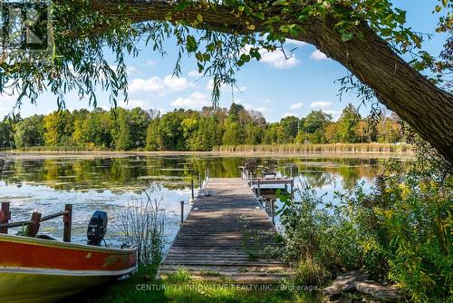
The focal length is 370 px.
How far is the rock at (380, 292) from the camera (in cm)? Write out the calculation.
Edge pixels: (354, 285), (401, 296)
Physical span ≈ 42.6 cm
Span in pixels = √((401 − 354)² + (296 − 285)²) = 48 px
Distance from the camera = focal length × physical span ÷ span in pixels = 370 × 42.6 ÷ 48 = 328.4 cm
